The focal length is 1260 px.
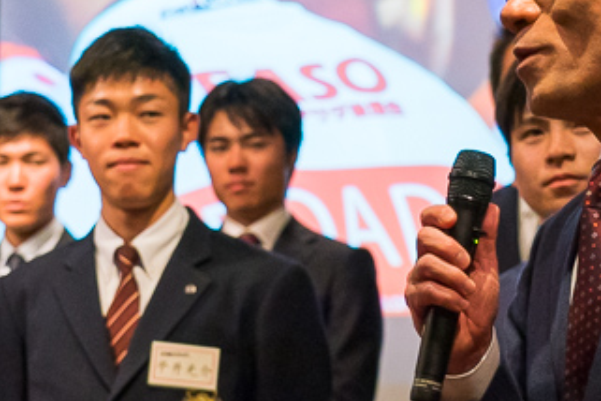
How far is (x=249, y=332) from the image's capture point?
8.04ft

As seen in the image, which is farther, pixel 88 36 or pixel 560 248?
pixel 88 36

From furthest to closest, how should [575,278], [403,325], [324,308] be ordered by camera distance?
[403,325] > [324,308] > [575,278]

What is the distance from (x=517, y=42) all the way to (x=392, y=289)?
309 cm

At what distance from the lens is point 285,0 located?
5.03 metres

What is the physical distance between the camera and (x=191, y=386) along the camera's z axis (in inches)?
92.3

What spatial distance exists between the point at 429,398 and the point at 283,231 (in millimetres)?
2142

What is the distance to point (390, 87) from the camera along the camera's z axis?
4805mm

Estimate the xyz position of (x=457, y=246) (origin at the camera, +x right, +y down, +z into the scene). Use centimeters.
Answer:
(18, 5, 140)

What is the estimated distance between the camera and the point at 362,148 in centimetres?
476

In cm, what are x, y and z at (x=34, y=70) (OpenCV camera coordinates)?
(-107, -52, 520)

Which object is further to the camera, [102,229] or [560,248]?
[102,229]

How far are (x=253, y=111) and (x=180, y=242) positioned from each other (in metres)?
1.09

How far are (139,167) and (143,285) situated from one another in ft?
0.77

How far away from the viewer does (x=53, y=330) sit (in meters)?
2.45

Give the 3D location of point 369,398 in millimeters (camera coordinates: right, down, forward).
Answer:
(180, 515, 3265)

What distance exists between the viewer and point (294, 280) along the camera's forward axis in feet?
8.27

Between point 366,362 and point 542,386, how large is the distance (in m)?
1.77

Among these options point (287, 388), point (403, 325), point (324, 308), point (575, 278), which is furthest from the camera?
point (403, 325)

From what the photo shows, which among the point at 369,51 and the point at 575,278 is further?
the point at 369,51

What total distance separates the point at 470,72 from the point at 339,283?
168 centimetres

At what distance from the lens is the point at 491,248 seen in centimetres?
150

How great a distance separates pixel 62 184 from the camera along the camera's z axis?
3808mm
